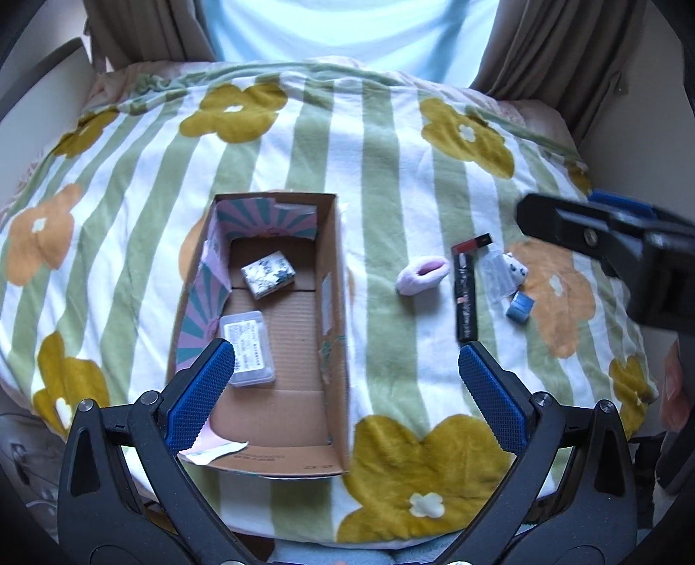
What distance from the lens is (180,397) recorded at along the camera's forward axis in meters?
0.067

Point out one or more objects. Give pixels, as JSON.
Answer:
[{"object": "clear plastic case", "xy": [250, 343]}]

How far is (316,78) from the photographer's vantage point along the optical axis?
1.889 feet

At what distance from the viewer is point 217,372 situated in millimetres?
91

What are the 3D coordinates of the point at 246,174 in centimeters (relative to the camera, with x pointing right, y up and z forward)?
(-18.6, 16.8, 44.6)

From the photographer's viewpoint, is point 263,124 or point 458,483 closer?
point 458,483

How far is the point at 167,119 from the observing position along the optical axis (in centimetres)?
50.7

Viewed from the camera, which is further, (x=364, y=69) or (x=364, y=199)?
(x=364, y=69)

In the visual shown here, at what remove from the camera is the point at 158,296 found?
32.5 cm

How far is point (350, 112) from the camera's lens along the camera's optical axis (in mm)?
557

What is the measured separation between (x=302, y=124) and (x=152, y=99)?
0.536m

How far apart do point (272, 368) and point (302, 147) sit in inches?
15.78

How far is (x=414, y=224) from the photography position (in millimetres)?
452

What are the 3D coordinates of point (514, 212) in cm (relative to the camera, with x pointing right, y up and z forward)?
(34.1, 10.9, 46.7)

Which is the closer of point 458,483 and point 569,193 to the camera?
point 458,483

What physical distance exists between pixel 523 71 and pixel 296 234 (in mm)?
966

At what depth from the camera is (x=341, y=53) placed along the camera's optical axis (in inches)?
31.63

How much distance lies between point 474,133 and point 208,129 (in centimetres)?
61.6
